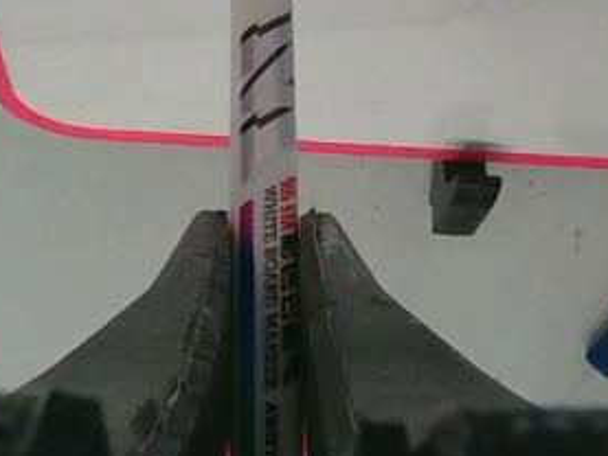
> Along the viewing direction, how far away is point 271,404? Use millimetres.
Roughly 120 mm.
> the black clip feet at pixel 464,191 further than 400 mm from cam
No.
> which of point 514,156 and point 40,23 does the camera see from farther away
Point 514,156.
> Estimate, in the real 3D scene, the distance from the black clip feet at pixel 464,191 to point 271,404. Use millimetres.
Roughly 166 mm.
> Does point 321,336 lie farther from the camera than point 244,213?
No.
> distance from camera to point 389,382? Use millimetres.
Roughly 84 mm.
